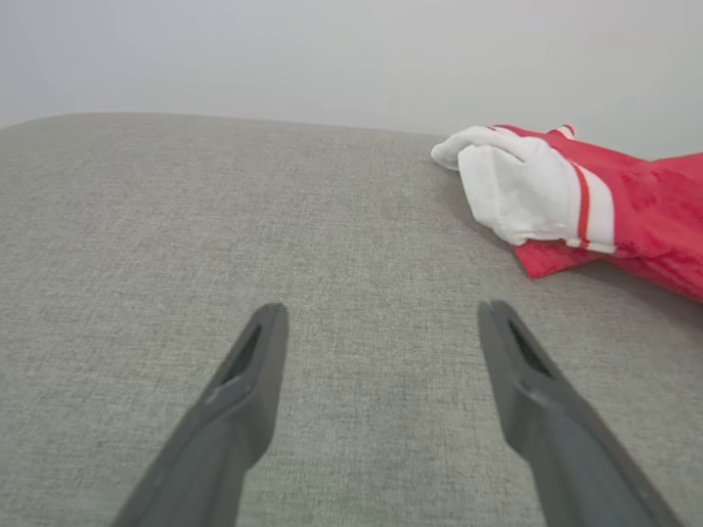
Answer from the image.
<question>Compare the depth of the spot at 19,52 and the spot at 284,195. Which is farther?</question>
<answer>The spot at 19,52.</answer>
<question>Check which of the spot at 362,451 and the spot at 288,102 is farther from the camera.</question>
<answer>The spot at 288,102.</answer>
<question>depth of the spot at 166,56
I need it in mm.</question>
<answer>498 mm.</answer>
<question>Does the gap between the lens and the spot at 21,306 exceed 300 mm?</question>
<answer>Nope.</answer>
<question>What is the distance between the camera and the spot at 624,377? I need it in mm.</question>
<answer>180 mm.</answer>
